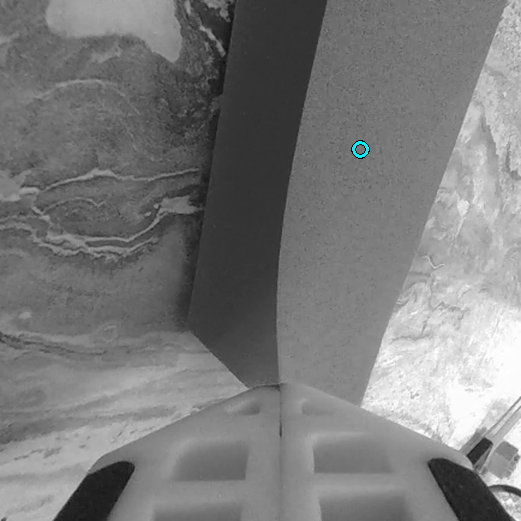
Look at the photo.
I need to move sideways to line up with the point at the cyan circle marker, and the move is 16mm right.
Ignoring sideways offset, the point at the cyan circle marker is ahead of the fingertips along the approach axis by 20mm.
